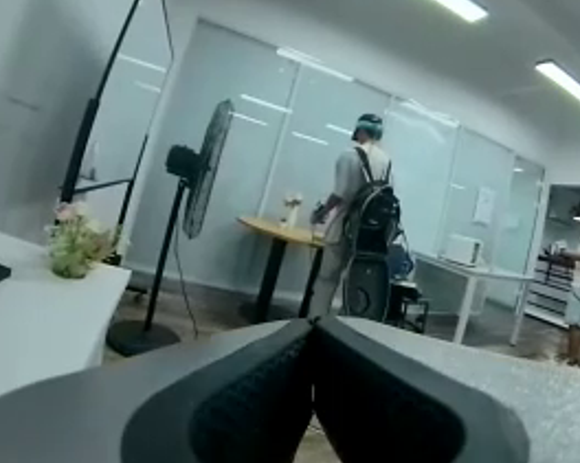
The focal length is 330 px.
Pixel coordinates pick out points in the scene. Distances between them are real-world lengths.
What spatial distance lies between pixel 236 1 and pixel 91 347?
324.6cm

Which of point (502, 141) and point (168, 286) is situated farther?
point (502, 141)

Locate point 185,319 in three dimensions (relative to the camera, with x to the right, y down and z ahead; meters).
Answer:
(-0.719, 0.622, 2.319)

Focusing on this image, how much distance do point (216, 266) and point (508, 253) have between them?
4015 millimetres

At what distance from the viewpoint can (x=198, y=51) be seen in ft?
8.82

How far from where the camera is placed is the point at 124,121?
1431 mm

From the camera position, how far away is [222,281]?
3187 mm

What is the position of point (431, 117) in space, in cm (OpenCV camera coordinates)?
(167.3, -130.1, 350.4)

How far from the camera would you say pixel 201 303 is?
8.795 feet

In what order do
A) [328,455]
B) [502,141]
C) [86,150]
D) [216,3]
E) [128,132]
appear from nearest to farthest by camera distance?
[86,150] < [328,455] < [128,132] < [216,3] < [502,141]

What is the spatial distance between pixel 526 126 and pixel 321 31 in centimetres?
349.3

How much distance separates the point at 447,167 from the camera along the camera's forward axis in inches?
144.42

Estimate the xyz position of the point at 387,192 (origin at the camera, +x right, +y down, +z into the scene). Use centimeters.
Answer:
(59.6, -23.0, 196.1)

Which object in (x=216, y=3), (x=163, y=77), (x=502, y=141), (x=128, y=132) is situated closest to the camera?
(x=128, y=132)

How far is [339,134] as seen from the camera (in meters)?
3.24

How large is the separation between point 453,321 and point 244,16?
413.8cm

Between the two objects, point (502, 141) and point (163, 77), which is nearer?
point (163, 77)

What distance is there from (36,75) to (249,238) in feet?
7.69

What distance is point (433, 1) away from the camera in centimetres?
287.8

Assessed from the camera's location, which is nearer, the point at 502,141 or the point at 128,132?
the point at 128,132

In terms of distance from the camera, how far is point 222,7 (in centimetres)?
264.1

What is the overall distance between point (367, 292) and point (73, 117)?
6.356 ft

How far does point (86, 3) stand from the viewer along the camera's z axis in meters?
1.10
